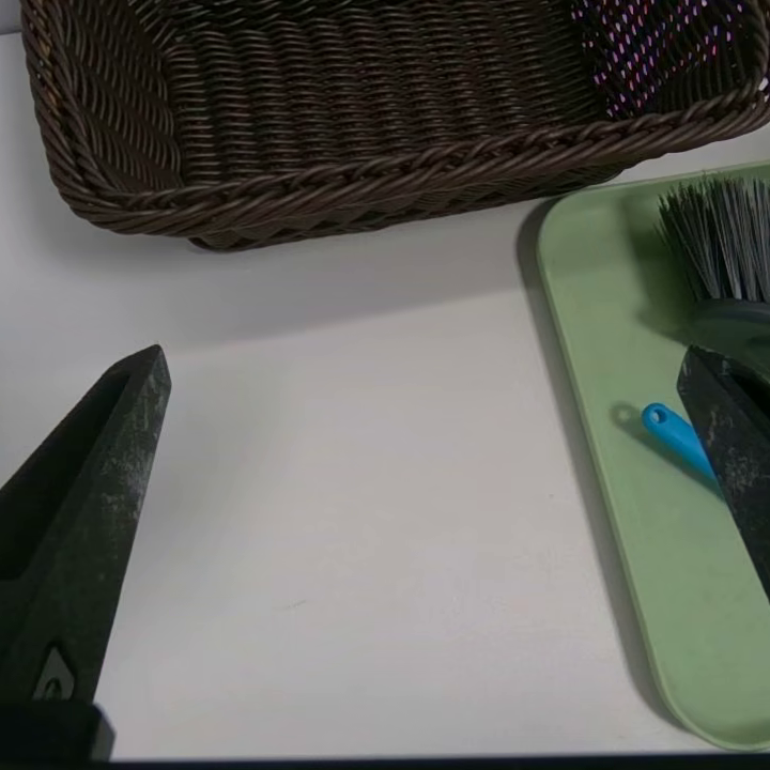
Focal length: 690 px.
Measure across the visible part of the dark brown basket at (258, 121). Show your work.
Physical size ≈ 28.2 cm
Opposite edges: (40, 124), (761, 124)
Size in pixels = 761 - 40 = 721 px
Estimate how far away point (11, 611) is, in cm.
6.8
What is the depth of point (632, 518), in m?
0.32
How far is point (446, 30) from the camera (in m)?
0.39
